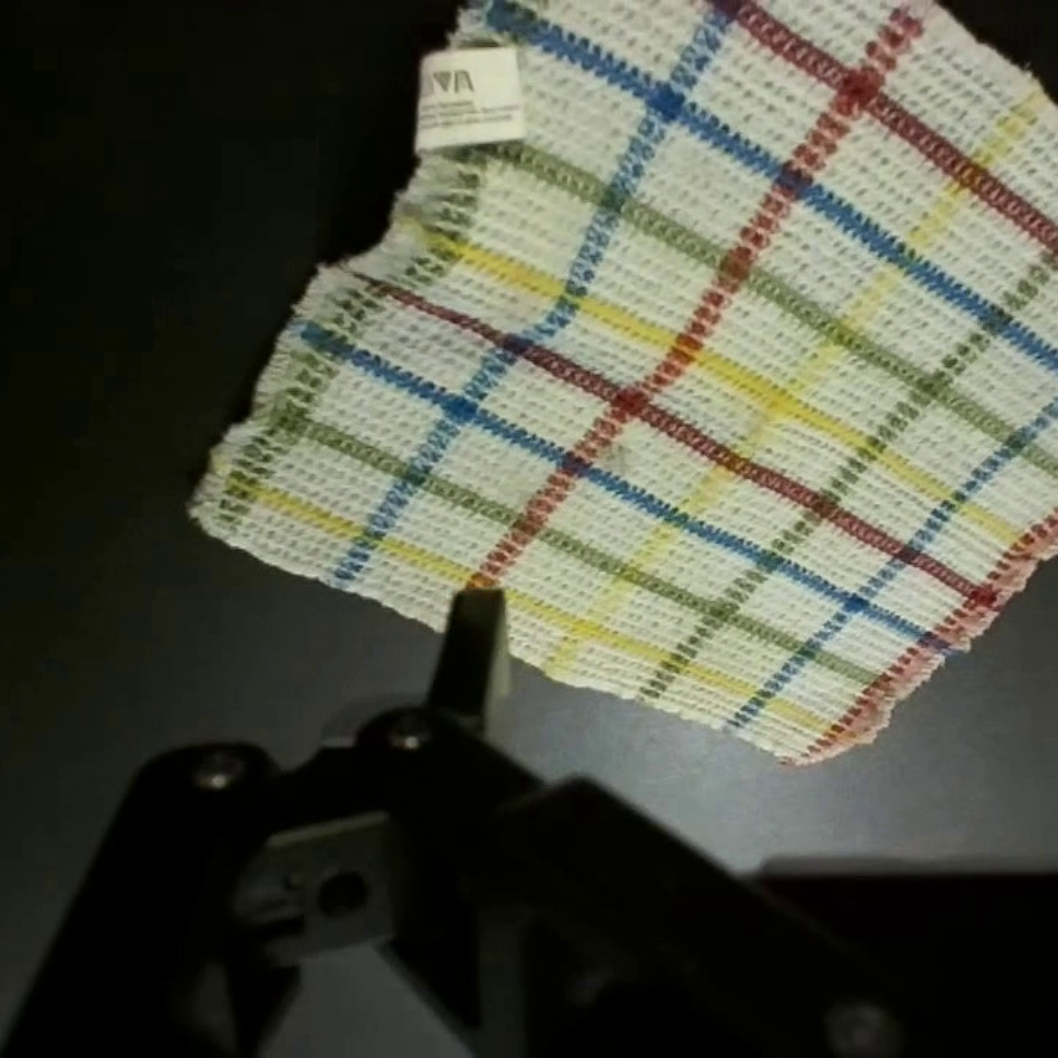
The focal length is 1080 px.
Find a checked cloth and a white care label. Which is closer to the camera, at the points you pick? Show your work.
Checked cloth: at (770, 340), depth ≈ 33.5 cm
White care label: at (470, 112), depth ≈ 27.3 cm
Depths: 27.3 < 33.5
Closer: white care label
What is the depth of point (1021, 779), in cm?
50.0
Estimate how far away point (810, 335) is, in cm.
33.5
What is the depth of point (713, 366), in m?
0.335
